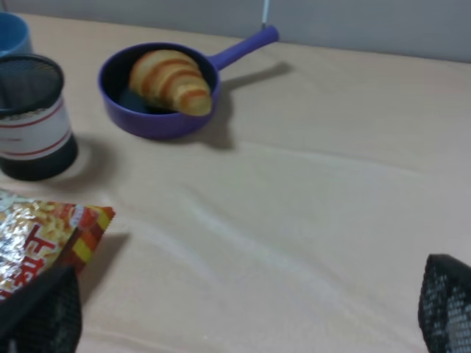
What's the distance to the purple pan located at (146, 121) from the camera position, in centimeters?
50.3 cm

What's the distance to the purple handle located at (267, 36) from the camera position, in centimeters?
59.2 cm

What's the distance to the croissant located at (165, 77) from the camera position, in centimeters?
49.8 cm

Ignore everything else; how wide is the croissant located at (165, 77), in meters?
0.067 m

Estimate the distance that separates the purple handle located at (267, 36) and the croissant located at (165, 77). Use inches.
6.6 in

